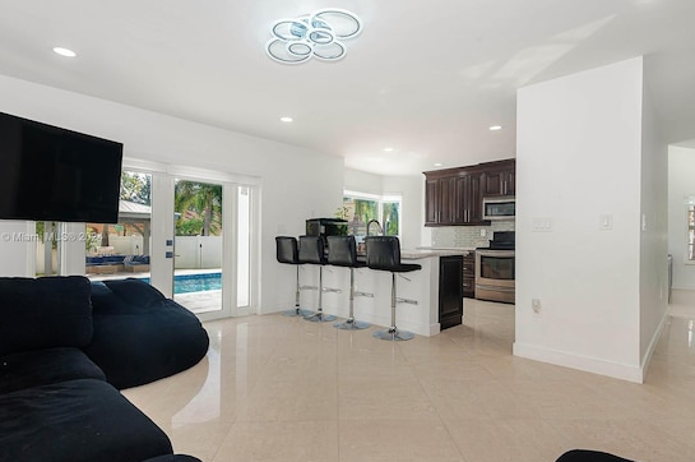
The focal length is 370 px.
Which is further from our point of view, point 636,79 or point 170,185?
point 170,185

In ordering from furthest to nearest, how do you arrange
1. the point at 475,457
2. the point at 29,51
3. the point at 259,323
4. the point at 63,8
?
the point at 259,323 → the point at 29,51 → the point at 63,8 → the point at 475,457

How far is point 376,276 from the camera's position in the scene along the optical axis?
489cm

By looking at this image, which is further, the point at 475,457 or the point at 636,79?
the point at 636,79

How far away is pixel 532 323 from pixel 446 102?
2.34 metres

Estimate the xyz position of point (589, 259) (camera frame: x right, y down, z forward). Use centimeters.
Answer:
(206, 25, 318)

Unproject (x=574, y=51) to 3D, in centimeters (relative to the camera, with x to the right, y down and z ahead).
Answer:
(172, -135, 285)

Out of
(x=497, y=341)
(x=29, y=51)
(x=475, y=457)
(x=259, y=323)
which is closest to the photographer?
(x=475, y=457)

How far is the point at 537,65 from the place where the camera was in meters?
3.08

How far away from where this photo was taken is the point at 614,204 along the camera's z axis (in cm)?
307

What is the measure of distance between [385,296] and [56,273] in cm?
357

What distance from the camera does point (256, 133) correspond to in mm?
5166

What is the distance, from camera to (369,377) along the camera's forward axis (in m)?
3.01

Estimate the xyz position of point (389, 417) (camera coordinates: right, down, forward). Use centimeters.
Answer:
(27, 118, 233)

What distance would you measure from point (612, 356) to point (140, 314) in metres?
3.91

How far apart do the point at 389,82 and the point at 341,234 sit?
3011mm

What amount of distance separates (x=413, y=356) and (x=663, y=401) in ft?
6.06

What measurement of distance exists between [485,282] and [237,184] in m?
4.46

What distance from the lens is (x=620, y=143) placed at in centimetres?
305

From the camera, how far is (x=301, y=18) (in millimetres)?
2347

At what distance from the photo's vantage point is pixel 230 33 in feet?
8.58

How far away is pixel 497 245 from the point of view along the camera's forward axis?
21.9 feet

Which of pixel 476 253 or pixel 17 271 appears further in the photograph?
pixel 476 253
